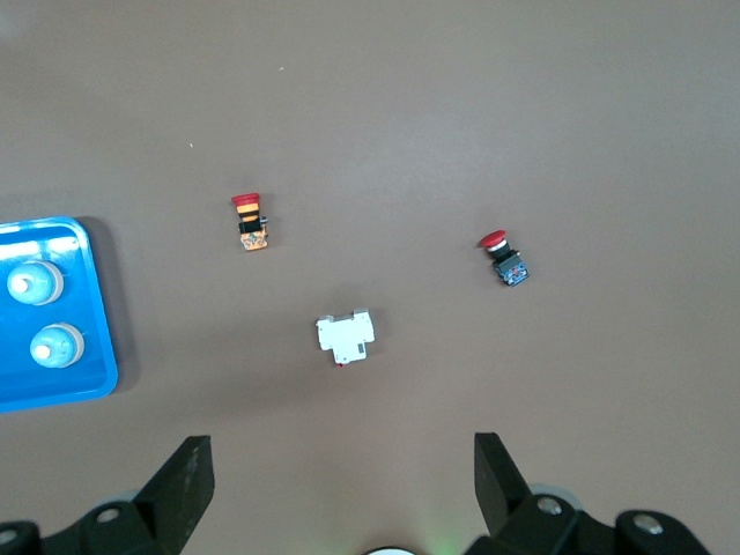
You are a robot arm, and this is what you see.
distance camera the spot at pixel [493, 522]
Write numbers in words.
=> Thirteen centimetres
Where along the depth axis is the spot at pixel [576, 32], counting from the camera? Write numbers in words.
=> Sixty-three centimetres
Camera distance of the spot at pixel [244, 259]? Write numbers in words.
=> Sixty-six centimetres
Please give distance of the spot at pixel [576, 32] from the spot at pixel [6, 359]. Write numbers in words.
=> Ninety-five centimetres
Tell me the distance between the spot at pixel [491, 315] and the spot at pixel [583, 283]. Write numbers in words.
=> Fifteen centimetres
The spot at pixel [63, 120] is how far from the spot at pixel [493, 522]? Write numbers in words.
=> Seventy-five centimetres
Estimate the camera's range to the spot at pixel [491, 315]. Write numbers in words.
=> Sixty-eight centimetres
